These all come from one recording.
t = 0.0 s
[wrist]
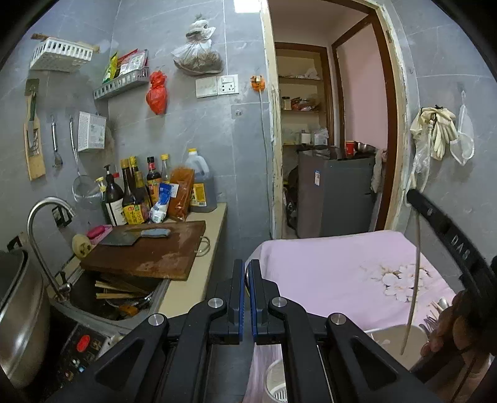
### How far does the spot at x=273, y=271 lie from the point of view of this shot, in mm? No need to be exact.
Around 426 millimetres.

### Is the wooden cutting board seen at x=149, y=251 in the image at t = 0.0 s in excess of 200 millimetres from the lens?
Yes.

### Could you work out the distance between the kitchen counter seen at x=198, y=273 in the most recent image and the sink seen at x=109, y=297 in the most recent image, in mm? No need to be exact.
Around 296 millimetres.

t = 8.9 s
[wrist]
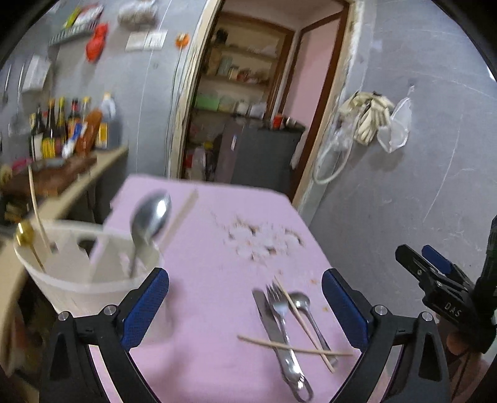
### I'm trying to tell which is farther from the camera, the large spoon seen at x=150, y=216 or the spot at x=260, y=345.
The spot at x=260, y=345.

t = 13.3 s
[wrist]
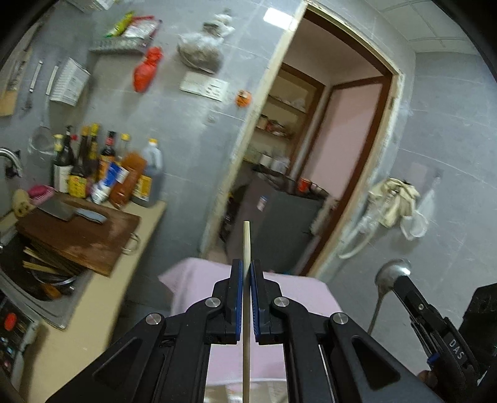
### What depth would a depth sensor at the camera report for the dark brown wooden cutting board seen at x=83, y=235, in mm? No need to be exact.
Around 356 millimetres.

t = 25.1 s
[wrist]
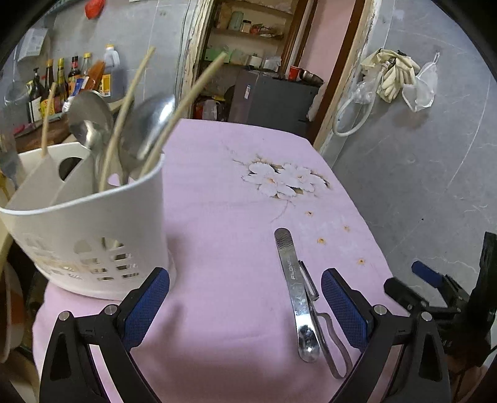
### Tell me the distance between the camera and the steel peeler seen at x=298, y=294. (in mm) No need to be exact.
Around 188 millimetres.

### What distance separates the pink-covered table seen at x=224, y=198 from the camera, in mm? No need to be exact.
Around 271 millimetres.

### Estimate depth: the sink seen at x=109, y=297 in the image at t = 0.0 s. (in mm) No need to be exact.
Around 406 millimetres.

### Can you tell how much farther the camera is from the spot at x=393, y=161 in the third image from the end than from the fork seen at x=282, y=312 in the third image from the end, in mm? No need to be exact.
Around 337 millimetres.

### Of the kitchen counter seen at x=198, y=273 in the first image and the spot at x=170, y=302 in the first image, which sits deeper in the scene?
The kitchen counter seen at x=198, y=273 in the first image.

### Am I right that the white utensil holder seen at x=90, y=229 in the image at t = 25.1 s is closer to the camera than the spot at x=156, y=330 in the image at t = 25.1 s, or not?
Yes.

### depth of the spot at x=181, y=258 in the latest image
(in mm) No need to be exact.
Around 194 millimetres.

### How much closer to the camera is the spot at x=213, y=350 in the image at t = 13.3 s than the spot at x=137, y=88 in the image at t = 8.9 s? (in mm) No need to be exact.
273 millimetres.

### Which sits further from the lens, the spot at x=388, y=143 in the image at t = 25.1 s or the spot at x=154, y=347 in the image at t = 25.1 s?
The spot at x=388, y=143 in the image at t = 25.1 s.

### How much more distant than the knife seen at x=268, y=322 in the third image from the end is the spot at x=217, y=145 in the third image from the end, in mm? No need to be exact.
Around 1494 millimetres.

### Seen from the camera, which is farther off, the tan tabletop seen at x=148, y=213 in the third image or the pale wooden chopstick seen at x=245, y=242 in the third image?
The tan tabletop.

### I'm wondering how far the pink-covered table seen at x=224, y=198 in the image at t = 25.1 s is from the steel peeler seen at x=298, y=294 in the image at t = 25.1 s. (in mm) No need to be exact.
Around 163 millimetres.

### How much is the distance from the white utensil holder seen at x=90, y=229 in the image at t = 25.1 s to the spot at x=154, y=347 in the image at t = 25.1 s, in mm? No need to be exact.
Around 115 millimetres.

